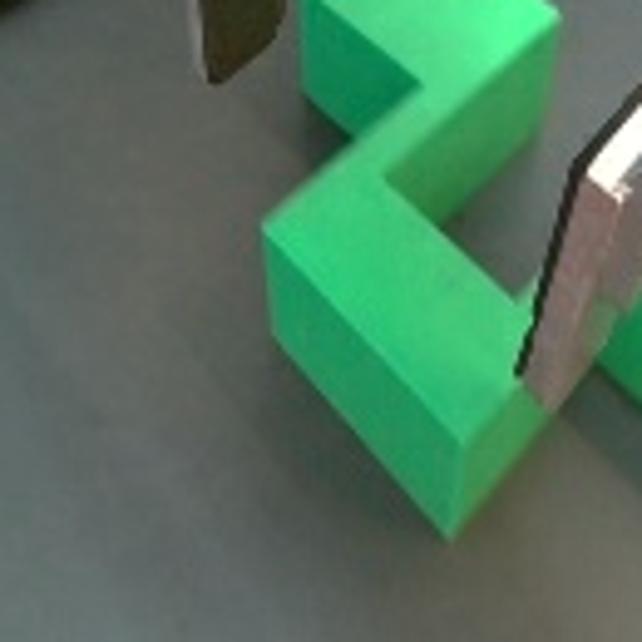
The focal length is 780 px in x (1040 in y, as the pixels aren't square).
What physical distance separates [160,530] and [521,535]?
0.080 meters

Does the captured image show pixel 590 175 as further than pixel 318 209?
No

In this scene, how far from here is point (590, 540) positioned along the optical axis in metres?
0.169

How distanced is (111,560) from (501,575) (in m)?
0.085

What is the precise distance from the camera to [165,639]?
0.526 feet

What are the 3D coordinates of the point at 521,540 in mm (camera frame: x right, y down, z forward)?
(44, 36, 169)

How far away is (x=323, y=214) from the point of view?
0.580 feet

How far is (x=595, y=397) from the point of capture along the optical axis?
7.36 inches

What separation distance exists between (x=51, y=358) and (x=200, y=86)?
0.086m

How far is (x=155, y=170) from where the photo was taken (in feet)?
0.751

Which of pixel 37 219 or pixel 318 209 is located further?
pixel 37 219

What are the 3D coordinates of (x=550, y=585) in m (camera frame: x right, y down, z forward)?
(0.049, 0.042, 0.164)

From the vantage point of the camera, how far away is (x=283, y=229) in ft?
0.574

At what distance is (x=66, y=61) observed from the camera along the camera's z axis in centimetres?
25.5

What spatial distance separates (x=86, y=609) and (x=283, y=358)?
0.064 m

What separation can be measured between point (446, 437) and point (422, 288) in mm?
27

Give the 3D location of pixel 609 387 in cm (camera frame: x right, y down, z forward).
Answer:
(7.1, 1.2, 18.8)

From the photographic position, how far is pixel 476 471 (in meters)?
0.160

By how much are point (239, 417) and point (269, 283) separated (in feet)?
0.082

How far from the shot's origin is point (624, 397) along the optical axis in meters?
0.187

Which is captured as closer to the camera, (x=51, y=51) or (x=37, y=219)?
(x=37, y=219)

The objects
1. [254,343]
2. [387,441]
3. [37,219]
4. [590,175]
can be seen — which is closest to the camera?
[590,175]

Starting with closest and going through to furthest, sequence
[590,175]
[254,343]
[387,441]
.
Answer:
[590,175], [387,441], [254,343]
